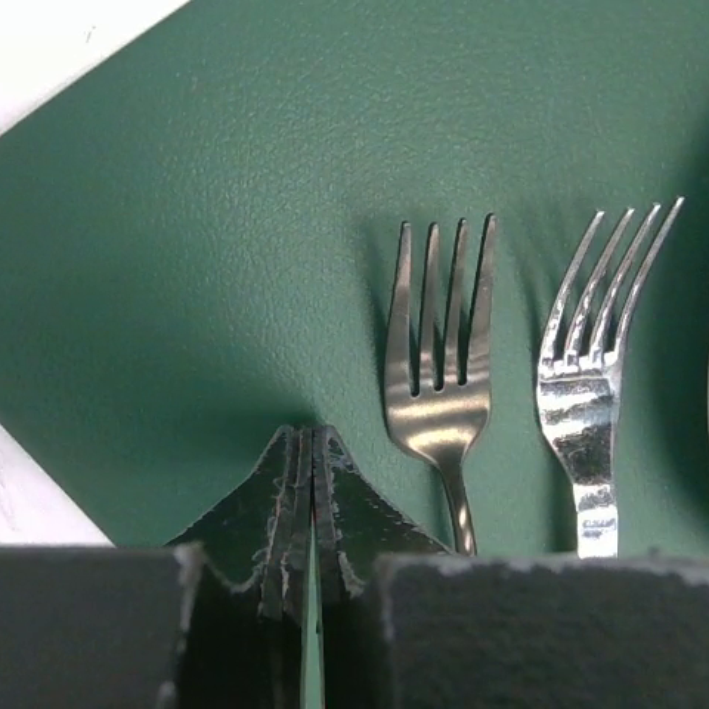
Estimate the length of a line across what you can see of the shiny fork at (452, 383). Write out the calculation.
Physical size ~ 2.7 cm
Edge pixels: (384, 382), (489, 385)
Size in pixels = sqrt((489 - 384)**2 + (385 - 382)**2) = 105 px
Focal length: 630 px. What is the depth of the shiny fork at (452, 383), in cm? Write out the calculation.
Distance = focal length * physical size / size in pixels = 630 * 2.7 / 105 = 16.2 cm
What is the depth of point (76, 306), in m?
0.138
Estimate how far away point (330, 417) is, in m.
0.156
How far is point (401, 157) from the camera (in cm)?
14.1
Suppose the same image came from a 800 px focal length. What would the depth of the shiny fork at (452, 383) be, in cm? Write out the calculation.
Distance = focal length * physical size / size in pixels = 800 * 2.7 / 105 = 20.6 cm
